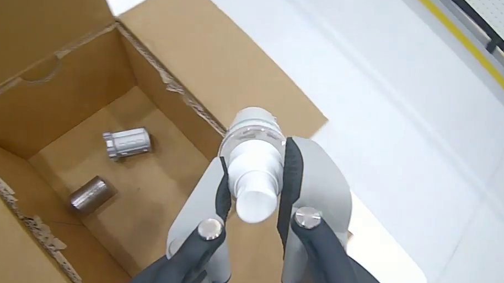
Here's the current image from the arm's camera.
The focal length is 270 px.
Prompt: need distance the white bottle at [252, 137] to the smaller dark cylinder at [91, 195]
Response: about 14.7 in

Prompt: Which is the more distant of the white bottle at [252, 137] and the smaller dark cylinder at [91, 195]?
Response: the smaller dark cylinder

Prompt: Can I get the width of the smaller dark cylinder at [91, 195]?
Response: about 1.6 in

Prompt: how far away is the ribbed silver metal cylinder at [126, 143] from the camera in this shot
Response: about 16.3 in

